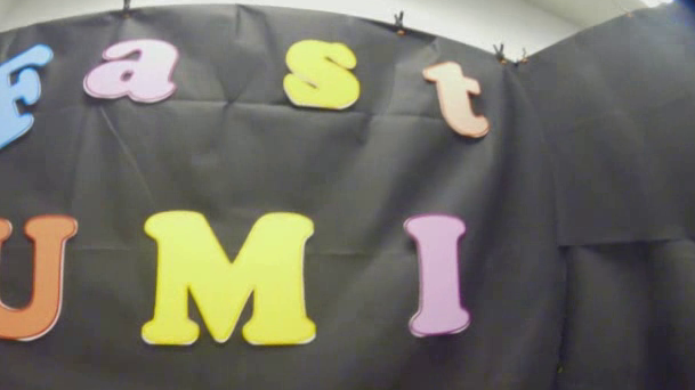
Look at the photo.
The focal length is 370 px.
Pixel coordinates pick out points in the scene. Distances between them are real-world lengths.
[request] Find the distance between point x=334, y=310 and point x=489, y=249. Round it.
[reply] 17 inches
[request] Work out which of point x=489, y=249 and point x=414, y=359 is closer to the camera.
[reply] point x=414, y=359
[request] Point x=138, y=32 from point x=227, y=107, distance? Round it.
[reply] 16 inches
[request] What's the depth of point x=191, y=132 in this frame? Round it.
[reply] 30 inches
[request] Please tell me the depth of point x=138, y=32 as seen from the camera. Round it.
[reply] 31 inches
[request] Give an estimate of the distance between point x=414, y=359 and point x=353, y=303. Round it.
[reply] 8 inches
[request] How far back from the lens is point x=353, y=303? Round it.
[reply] 29 inches
